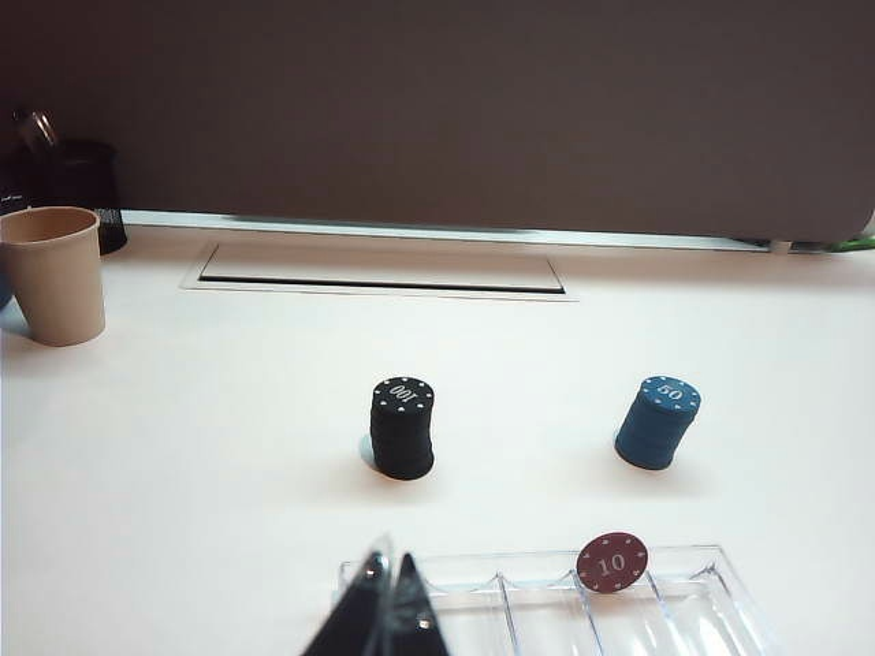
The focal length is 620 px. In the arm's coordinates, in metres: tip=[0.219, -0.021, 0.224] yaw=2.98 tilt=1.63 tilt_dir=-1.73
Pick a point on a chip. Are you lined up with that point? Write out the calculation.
Chip: at (611, 561)
Going straight down, the gripper lands: below the picture
Offset right in the picture ≈ 0.097 m
Offset up in the picture ≈ 0.168 m
Picture right, in the arm's axes = (cos(yaw), sin(yaw)) = (cos(2.98), sin(2.98)) = (-0.987, 0.161)
Picture up, in the arm's axes = (-sin(yaw), cos(yaw)) = (-0.161, -0.987)
Move = offset right × picture right + offset up × picture up = 0.097 × (-0.987, 0.161) + 0.168 × (-0.161, -0.987) = (-0.123, -0.150) m
Target = tip + move = (0.219, -0.021) + (-0.123, -0.150) = (0.096, -0.171) m
Distance to move = √((-0.123)² + (-0.150)²) = 0.194 m
Lined up (within 0.02 m)? 0.194 ≥ 0.02, so no
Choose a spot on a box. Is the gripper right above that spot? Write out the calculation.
Box: at (684, 607)
Going straight down, the gripper lands: below the picture
Offset right in the picture ≈ 0.139 m
Offset up in the picture ≈ 0.163 m
Picture right, in the arm's axes = (cos(yaw), sin(yaw)) = (cos(2.98), sin(2.98)) = (-0.987, 0.161)
Picture up, in the arm's axes = (-sin(yaw), cos(yaw)) = (-0.161, -0.987)
Move = offset right × picture right + offset up × picture up = 0.139 × (-0.987, 0.161) + 0.163 × (-0.161, -0.987) = (-0.163, -0.139) m
Target = tip + move = (0.219, -0.021) + (-0.163, -0.139) = (0.056, -0.160) m
Distance to move = √((-0.163)² + (-0.139)²) = 0.214 m
Lined up (within 0.02 m)? 0.214 ≥ 0.02, so no
